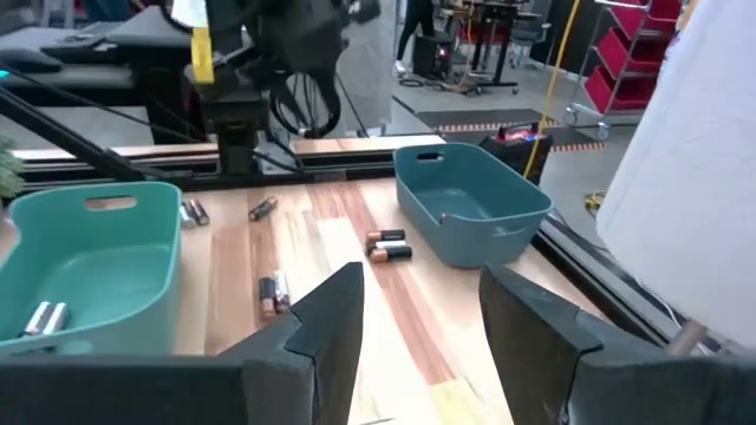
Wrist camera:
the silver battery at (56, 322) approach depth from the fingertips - 17.5 cm
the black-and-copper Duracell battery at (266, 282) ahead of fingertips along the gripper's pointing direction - 24.5 cm
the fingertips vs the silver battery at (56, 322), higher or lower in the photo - higher
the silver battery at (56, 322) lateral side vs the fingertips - left
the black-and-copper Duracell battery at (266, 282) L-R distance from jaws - left: 13.0 cm
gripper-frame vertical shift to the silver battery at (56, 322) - down: 14.6 cm
